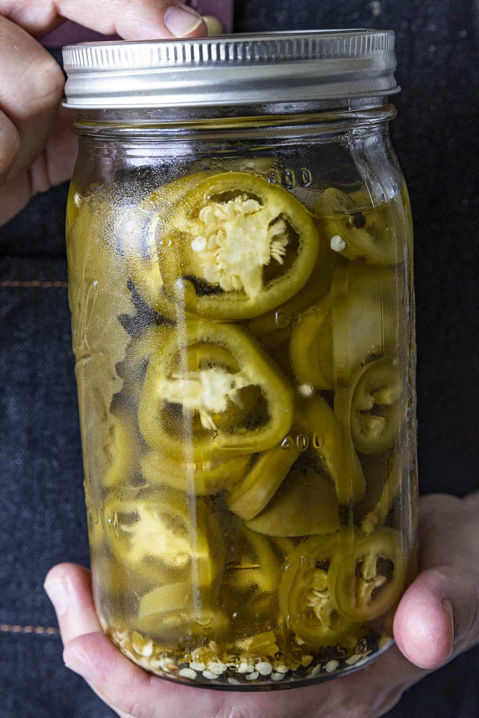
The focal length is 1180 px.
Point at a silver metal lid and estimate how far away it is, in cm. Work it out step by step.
Location: (230, 70)
Opposite edges: (69, 78), (393, 61)
Size in the image = √((393 - 69)² + (78 - 61)²) = 324 px
True size ≈ 8.5 cm
Depth = focal length · true size / size in the image = 1180 · 8.5 / 324 = 31.0 cm
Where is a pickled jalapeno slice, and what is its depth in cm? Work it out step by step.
Location: (236, 247)
Opposite edges: (160, 269), (314, 224)
Size in the image = √((314 - 160)² + (269 - 224)²) = 160 px
True size ≈ 4.2 cm
Depth = focal length · true size / size in the image = 1180 · 4.2 / 160 = 31.0 cm
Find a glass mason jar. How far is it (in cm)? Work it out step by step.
Location: (246, 352)
Opposite edges: (230, 40), (256, 689)
Size in the image = √((256 - 230)² + (689 - 40)²) = 650 px
True size ≈ 17.9 cm
Depth = focal length · true size / size in the image = 1180 · 17.9 / 650 = 32.5 cm
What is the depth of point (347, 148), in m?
0.330
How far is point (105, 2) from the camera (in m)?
0.354
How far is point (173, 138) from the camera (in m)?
0.317
